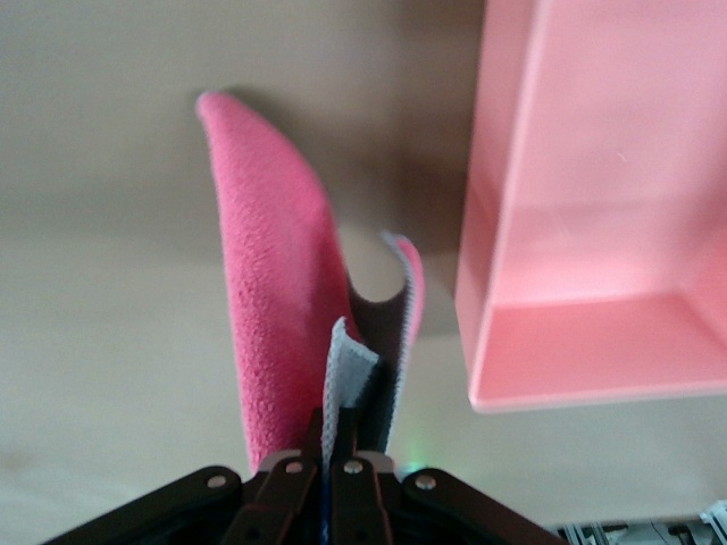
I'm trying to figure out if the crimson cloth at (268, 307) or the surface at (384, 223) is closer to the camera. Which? The crimson cloth at (268, 307)
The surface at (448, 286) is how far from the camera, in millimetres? 393 millimetres
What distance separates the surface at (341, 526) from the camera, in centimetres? 8.8 centimetres
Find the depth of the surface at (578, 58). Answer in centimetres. 27.2 centimetres
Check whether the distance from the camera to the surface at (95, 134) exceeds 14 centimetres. Yep
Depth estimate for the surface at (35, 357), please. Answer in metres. 0.421 metres
